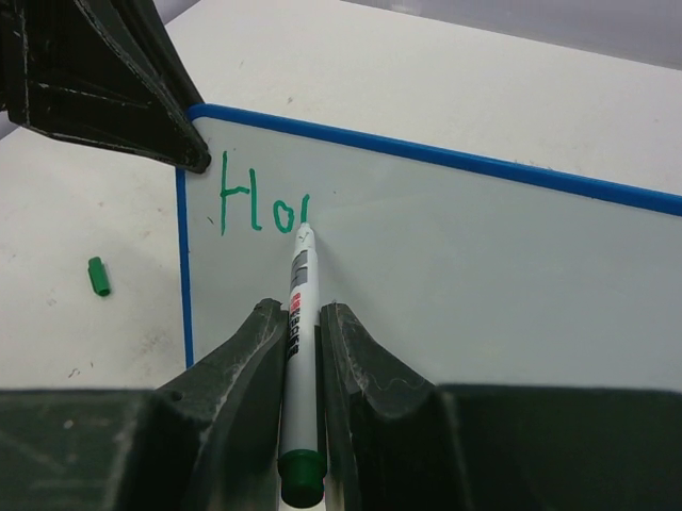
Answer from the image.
Operator: Does the spot at pixel (x=103, y=203) fall at a range of less than 20 cm from the camera?
Robot: no
Operator: camera to the spot at pixel (x=605, y=48) distance pls
A rough figure will do.
Robot: 55 cm
Operator: What is the Euclidean distance between the spot at pixel (x=215, y=214) and the spot at pixel (x=307, y=211)? A rough figure will do.
Robot: 5 cm
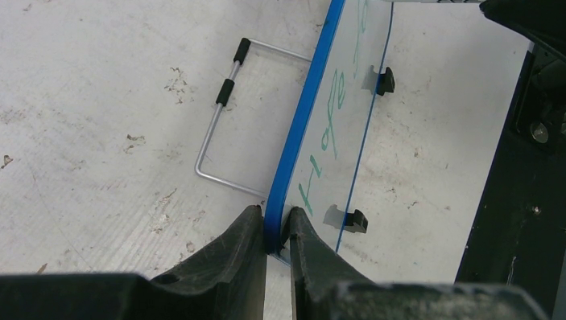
Operator: Does the spot at pixel (x=329, y=121) fall at a range of less than 10 cm from the camera?
Robot: no
Operator: camera to the spot at pixel (x=137, y=206) distance pls
A rough figure will do.
Robot: 30 cm
Operator: What is the Euclidean distance between the spot at pixel (x=209, y=240) and the spot at pixel (x=148, y=64)? A rough figure will do.
Robot: 17 cm
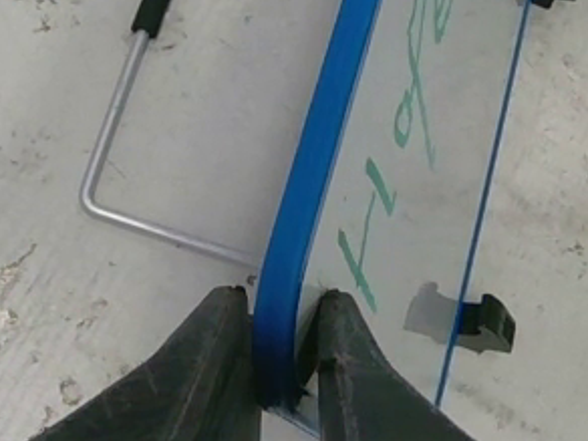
Operator: Does the spot at pixel (x=143, y=47) fall at a range of less than 20 cm from the camera?
Robot: no
Operator: camera to the spot at pixel (x=131, y=244) distance pls
A rough figure will do.
Robot: 32 cm
Operator: What is the Euclidean distance between the spot at pixel (x=433, y=29) and the spot at pixel (x=131, y=244)? A rough figure will do.
Robot: 17 cm
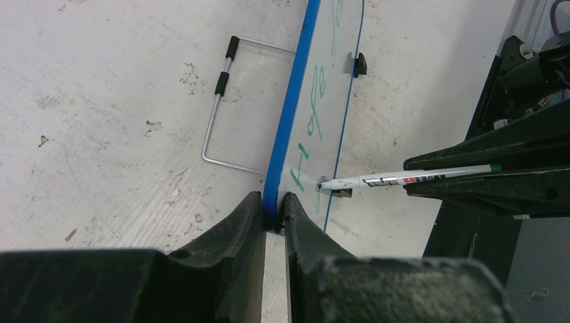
Operator: Does the spot at pixel (x=117, y=87) fall at a range of less than 13 cm from the camera?
Robot: no
Operator: camera to the spot at pixel (x=178, y=59) distance pls
A rough figure will do.
Robot: 33 cm
Operator: What is the Euclidean distance between the spot at pixel (x=178, y=59) and the spot at pixel (x=456, y=165)? A rough figure will do.
Robot: 29 cm
